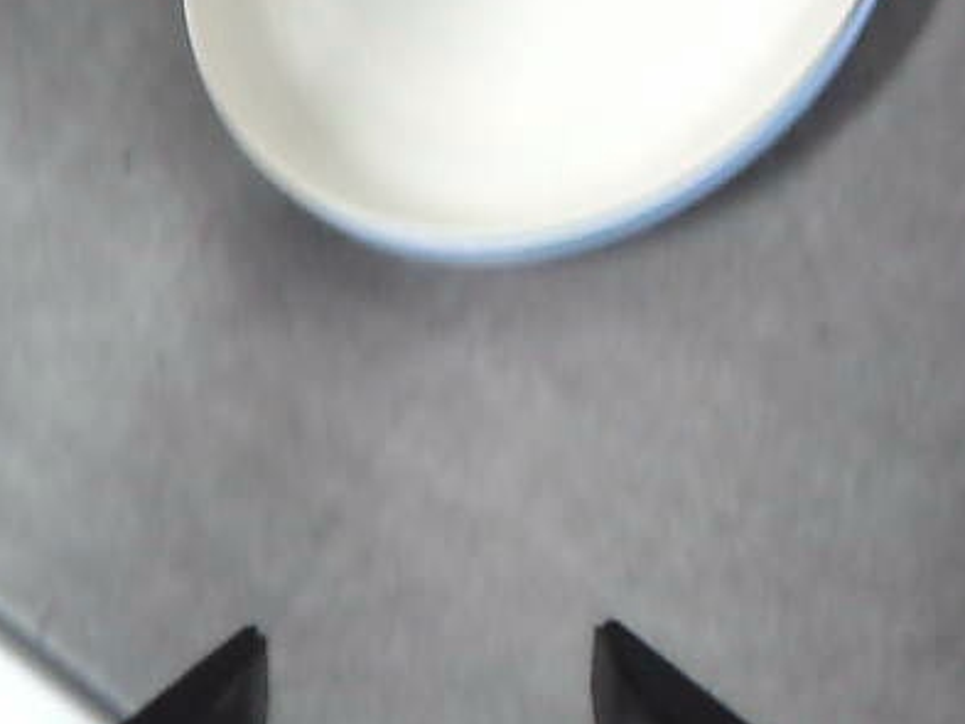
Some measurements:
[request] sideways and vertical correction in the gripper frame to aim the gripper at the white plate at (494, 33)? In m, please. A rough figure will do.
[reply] 0.02 metres to the right, 0.05 metres up.
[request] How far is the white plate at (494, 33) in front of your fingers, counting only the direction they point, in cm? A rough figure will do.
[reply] Roughly 24 centimetres.
